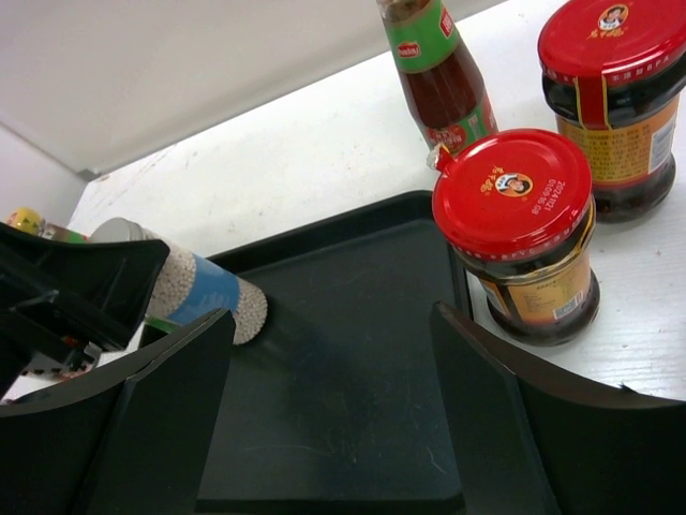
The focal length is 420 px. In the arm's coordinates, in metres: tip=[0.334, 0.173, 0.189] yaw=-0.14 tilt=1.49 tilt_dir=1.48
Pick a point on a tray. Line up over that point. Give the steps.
Tray: pixel (353, 353)
Going straight down, the gripper lands at: (468, 420)
Gap right in the image ≈ -0.080 m
Gap up in the image ≈ 0.061 m
Image right, in the arm's axes = (cos(yaw), sin(yaw)) = (cos(-0.14), sin(-0.14)) = (0.990, -0.140)
Image up, in the arm's axes = (-sin(yaw), cos(yaw)) = (0.140, 0.990)
Move = gap right × image right + gap up × image up = -0.080 × (0.990, -0.140) + 0.061 × (0.140, 0.990) = (-0.071, 0.072) m
Target = tip + move = (0.334, 0.173) + (-0.071, 0.072) = (0.263, 0.245) m
Distance to move = √((-0.071)² + 0.072²) = 0.101 m
Already lined up (within 0.02 m)? 0.101 ≥ 0.02, so no
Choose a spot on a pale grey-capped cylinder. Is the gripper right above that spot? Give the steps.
Pale grey-capped cylinder: pixel (203, 292)
Going straight down, the gripper lands at: (468, 420)
Gap right in the image ≈ -0.171 m
Gap up in the image ≈ 0.103 m
Image right, in the arm's axes = (cos(yaw), sin(yaw)) = (cos(-0.14), sin(-0.14)) = (0.990, -0.140)
Image up, in the arm's axes = (-sin(yaw), cos(yaw)) = (0.140, 0.990)
Move = gap right × image right + gap up × image up = -0.171 × (0.990, -0.140) + 0.103 × (0.140, 0.990) = (-0.155, 0.126) m
Target = tip + move = (0.334, 0.173) + (-0.155, 0.126) = (0.179, 0.299) m
Distance to move = √((-0.155)² + 0.126²) = 0.200 m
Lined up (within 0.02 m)? 0.200 ≥ 0.02, so no
